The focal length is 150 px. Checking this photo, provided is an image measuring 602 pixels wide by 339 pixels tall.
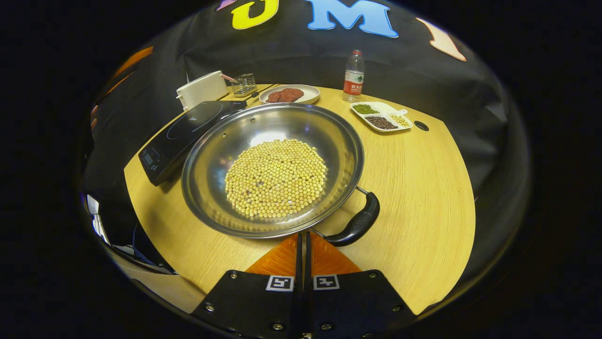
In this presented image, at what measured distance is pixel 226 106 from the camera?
360mm

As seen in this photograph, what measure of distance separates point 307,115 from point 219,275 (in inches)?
13.11

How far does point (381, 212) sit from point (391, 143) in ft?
0.647

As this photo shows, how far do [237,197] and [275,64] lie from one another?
68.6cm

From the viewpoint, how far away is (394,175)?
9.42 inches

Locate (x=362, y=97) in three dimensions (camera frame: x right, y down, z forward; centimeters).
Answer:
(23.1, -32.5, 47.5)

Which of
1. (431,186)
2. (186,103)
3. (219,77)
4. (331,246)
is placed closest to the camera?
(331,246)

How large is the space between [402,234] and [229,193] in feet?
0.895

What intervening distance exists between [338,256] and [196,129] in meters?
0.396

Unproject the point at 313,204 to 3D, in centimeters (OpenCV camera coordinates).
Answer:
(1.6, 4.8, 20.2)

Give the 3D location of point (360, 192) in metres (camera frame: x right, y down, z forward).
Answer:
(0.091, 0.035, 0.222)

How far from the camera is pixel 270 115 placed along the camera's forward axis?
0.275 metres

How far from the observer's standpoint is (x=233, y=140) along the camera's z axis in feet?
0.861

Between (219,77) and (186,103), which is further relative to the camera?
(219,77)

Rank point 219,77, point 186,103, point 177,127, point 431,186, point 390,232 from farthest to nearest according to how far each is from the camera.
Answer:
point 219,77 > point 186,103 > point 177,127 > point 431,186 > point 390,232

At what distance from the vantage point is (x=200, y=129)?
28.8 centimetres

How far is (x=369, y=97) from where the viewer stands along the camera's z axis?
0.478 meters

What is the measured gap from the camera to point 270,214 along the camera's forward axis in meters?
0.195

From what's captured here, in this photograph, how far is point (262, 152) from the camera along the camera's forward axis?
26.9 centimetres

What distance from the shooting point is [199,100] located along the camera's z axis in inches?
17.42

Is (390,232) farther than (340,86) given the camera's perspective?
No

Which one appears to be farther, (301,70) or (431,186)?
(301,70)

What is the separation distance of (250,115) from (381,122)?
12.59 inches
